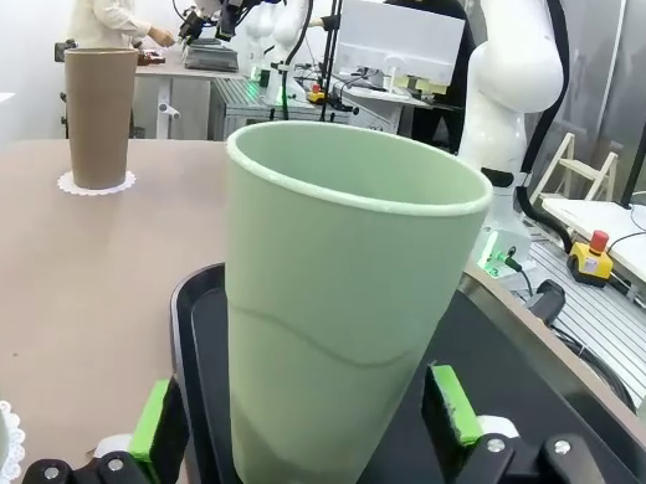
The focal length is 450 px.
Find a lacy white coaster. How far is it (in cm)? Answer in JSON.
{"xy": [66, 183], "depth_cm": 47.9}
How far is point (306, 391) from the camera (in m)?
0.138
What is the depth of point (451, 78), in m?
2.059
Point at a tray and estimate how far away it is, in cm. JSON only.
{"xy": [504, 384], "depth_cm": 27.9}
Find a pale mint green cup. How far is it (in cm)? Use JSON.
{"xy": [355, 222], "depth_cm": 10.6}
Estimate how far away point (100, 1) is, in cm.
158.9
